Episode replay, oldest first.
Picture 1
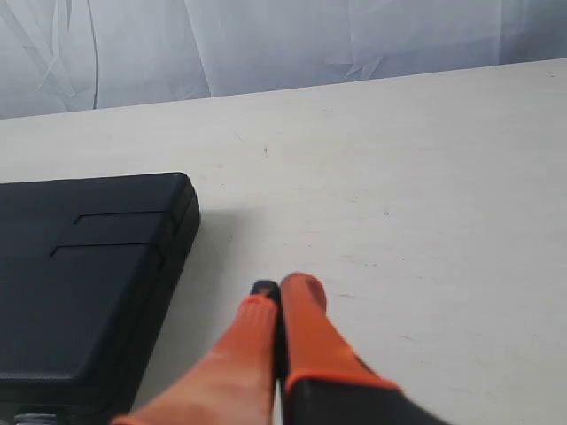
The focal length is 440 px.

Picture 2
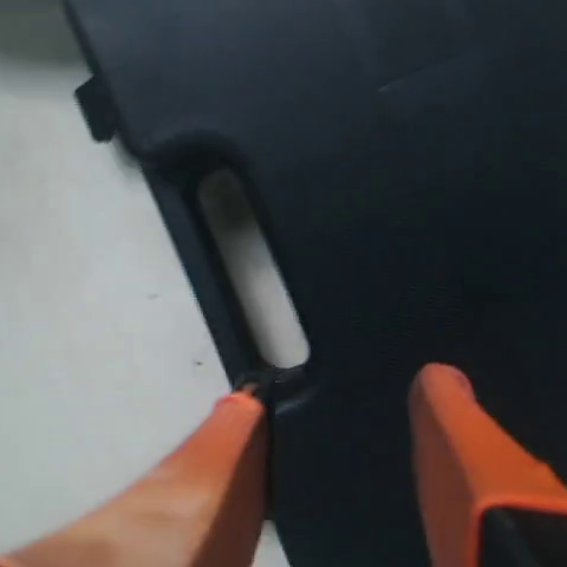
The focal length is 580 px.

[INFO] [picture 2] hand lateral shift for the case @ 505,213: Right 6 cm
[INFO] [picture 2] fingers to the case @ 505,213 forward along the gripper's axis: 11 cm
